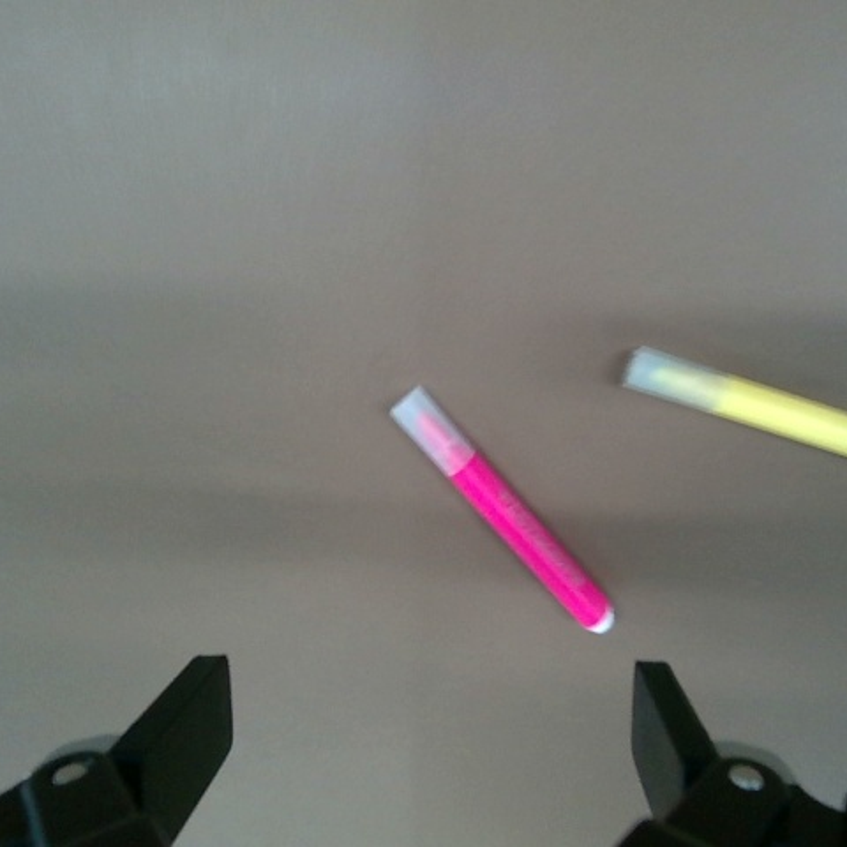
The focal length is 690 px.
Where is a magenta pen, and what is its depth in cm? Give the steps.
Location: (419, 415)
Endpoints: (404, 399), (608, 626)
Size in the image = sqrt((608 - 404)**2 + (626 - 399)**2) = 305 px
Actual size ~ 13.1 cm
Distance from the camera = focal length * actual size / size in the image = 690 * 13.1 / 305 = 29.6 cm
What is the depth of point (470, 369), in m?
0.275
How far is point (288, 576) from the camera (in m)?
0.310
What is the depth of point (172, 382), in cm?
28.4
